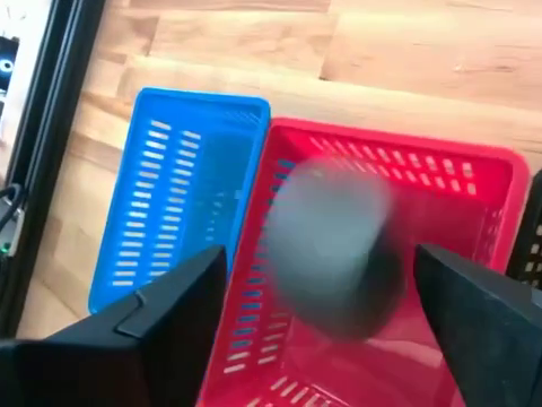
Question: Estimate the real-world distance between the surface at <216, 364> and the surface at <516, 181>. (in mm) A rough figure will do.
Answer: 159

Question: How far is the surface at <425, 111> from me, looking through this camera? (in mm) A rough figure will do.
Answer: 193

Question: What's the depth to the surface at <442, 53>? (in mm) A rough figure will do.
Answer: 191

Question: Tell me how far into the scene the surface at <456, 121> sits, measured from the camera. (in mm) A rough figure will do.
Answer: 183

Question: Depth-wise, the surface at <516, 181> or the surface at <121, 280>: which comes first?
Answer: surface at <516, 181>

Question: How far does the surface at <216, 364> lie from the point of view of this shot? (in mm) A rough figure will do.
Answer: 189

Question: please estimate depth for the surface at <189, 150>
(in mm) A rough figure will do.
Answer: 280

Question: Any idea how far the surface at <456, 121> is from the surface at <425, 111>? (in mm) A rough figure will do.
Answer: 18

